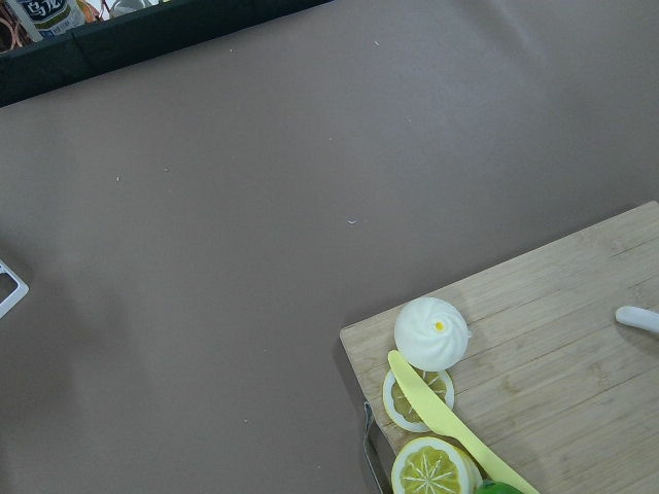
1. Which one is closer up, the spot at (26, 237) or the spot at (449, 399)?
The spot at (449, 399)
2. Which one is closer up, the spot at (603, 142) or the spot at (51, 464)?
The spot at (51, 464)
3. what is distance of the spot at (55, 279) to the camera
43.5 cm
